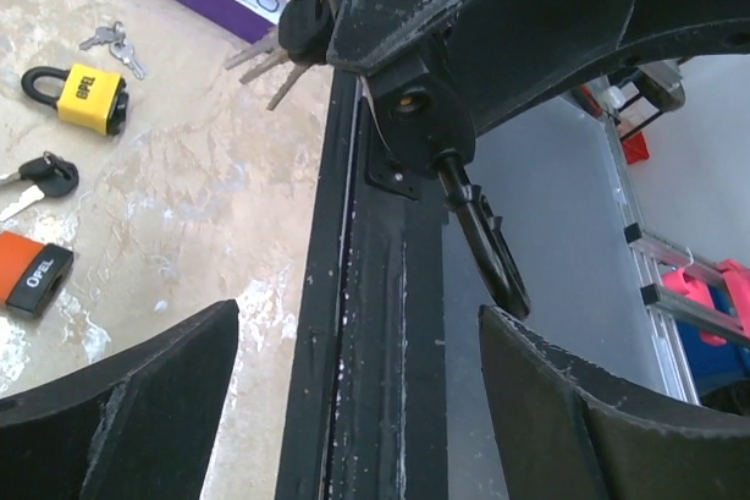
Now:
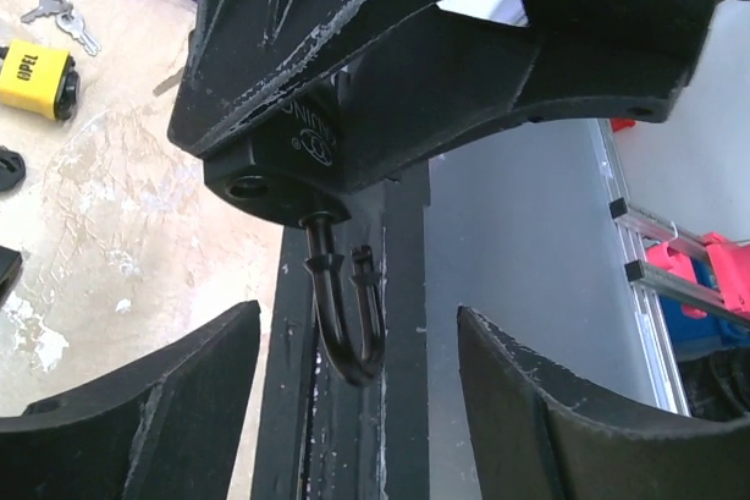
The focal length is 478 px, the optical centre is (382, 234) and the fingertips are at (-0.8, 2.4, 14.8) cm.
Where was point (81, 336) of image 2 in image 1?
[122, 333]
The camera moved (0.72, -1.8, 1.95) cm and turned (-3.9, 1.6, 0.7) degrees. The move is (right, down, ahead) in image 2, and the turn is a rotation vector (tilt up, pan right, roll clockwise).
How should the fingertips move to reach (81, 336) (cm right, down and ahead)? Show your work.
Same point in image 1: (122, 333)
Lens distortion: small
Corrected for the turn = (122, 333) rotated by (3.9, -1.6, -0.7) degrees = (109, 304)
Disparity in y = 304 - 336 = -32 px
Pixels from centre = 304 - 234 = 70 px
Depth = (focal length * move down - pixels from centre * move ahead) / disparity = (478 * (-1.8) - 70 * 1.95) / (-32) = (-860.4 - 136.5) / (-32) = -996.9 / (-32) = 31.2 cm
Right of the camera ≈ -20.0 cm
Down from the camera ≈ 6.7 cm
Offset = (right, down, depth) - fingertips = (-20.0, 6.7, 31.2) - (-0.8, 2.4, 14.8) = (-19.2, 4.3, 16.4) cm
Would closing now pinch that exact spot? no
